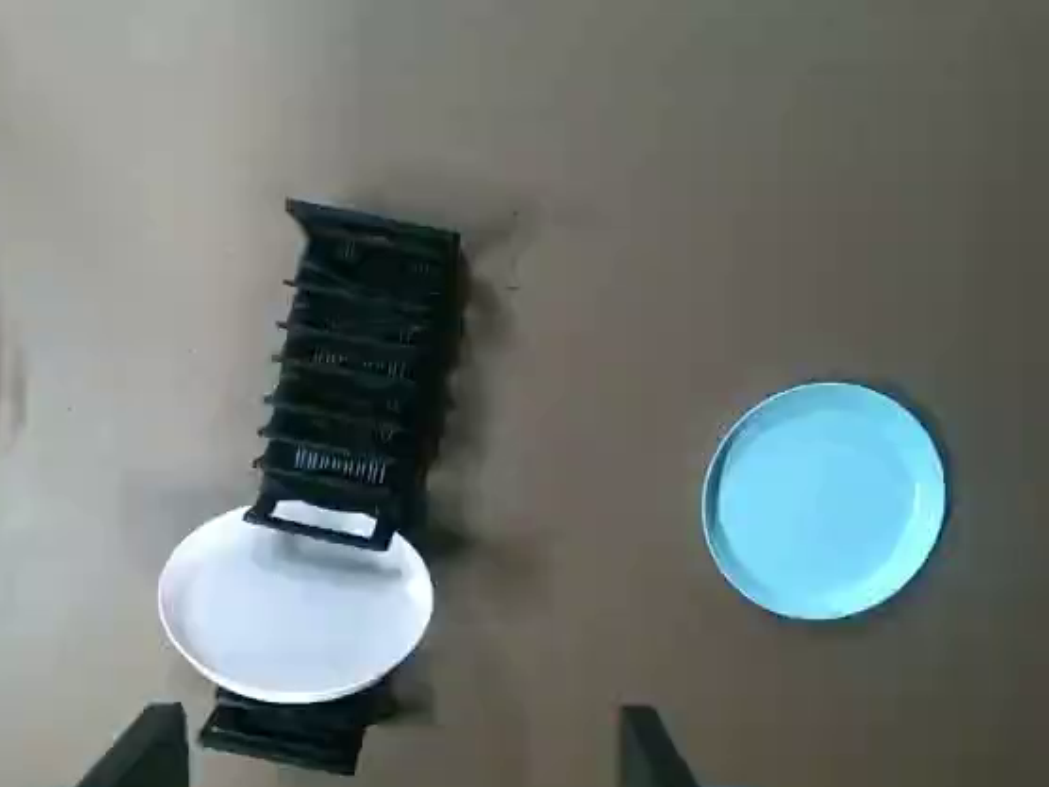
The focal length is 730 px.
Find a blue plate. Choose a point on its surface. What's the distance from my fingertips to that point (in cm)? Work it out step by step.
Where the fingertips would meet: at (407, 712), depth: about 15.6 cm
Blue plate: at (825, 499), depth: about 57.1 cm
Ahead = object depth - fingertip depth = 57.1 - 15.6 = 41.5 cm
Right of the fingertips: about 30.5 cm
Down from the fingertips: about -2.1 cm
Distance = sqrt(ahead^2 + right^2 + down^2) = sqrt(41.5^2 + 30.5^2 + (-2.1)^2) = 51.5 cm
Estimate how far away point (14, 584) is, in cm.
60.9
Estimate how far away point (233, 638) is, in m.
0.47
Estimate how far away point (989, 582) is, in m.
0.58
